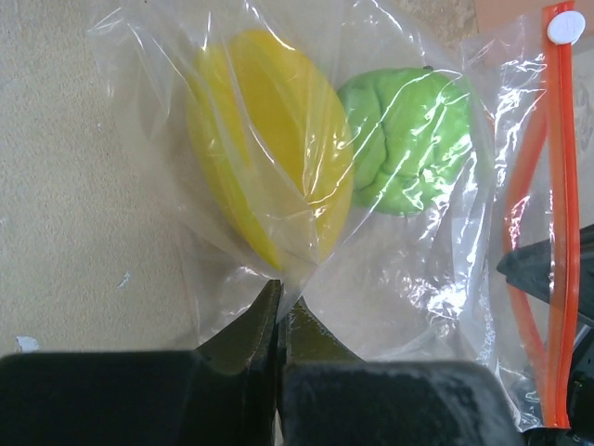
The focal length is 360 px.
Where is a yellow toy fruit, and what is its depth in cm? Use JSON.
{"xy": [256, 90], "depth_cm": 14.0}
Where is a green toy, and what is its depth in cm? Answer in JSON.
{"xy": [409, 115], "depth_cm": 16.4}
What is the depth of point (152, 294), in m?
0.148
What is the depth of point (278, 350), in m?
0.081
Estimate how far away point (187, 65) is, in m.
0.148
